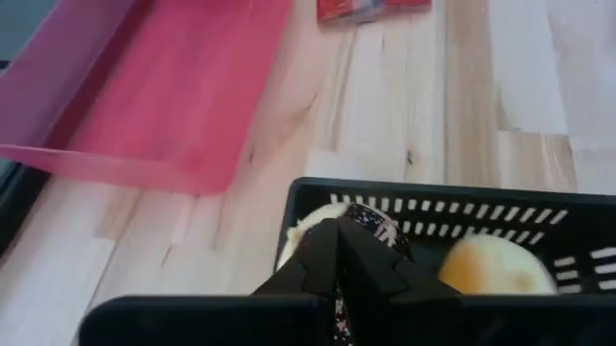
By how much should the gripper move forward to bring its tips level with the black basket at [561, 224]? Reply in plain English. Depth-wise, along the approach, the black basket at [561, 224] lies in front of the fingers by 39 millimetres.
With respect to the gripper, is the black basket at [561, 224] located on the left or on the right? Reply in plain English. The black basket at [561, 224] is positioned to the gripper's right.
